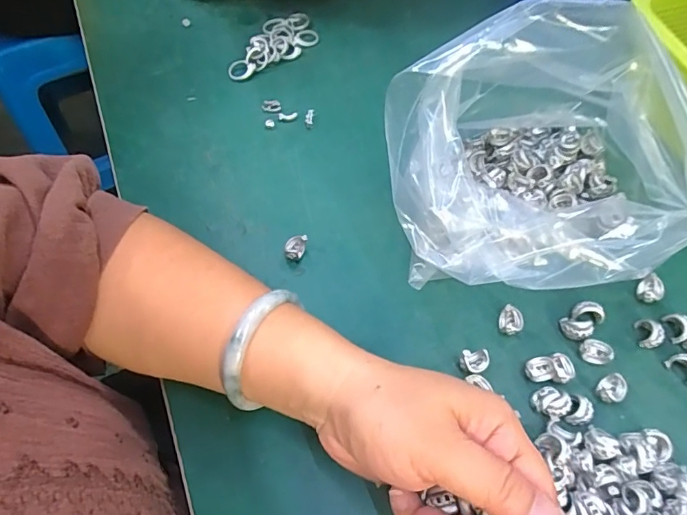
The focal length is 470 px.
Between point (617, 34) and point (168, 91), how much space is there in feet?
1.135

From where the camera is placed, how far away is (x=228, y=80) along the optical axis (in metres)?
0.439

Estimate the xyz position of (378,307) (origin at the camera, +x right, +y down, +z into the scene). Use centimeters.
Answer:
(2.2, 3.5, 32.4)

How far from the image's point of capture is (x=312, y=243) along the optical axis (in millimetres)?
346

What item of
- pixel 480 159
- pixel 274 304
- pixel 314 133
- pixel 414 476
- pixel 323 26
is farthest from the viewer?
pixel 323 26

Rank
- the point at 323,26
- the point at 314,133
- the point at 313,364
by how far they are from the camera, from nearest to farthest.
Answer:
1. the point at 313,364
2. the point at 314,133
3. the point at 323,26

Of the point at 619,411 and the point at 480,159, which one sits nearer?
the point at 619,411

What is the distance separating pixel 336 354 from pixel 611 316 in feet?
0.664

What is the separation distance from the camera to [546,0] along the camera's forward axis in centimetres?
23.4

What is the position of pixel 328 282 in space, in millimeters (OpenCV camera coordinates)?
(-12, 18, 334)

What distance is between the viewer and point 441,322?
31.7 cm

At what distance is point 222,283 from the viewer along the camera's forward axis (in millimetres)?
252

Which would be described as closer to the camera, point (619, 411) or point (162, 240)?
point (162, 240)

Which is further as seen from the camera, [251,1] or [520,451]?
[251,1]

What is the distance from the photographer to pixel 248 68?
1.454 feet

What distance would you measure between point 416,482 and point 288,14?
17.83 inches

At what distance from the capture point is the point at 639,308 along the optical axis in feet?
1.064

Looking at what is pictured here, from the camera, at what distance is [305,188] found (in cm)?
37.5

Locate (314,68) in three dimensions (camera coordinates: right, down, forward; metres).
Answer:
(-0.029, -0.176, 0.454)

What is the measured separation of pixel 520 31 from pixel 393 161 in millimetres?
83

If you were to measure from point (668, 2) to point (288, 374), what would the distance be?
40.0 centimetres

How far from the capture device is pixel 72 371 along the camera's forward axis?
237mm

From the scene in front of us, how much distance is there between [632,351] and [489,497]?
18.0 centimetres
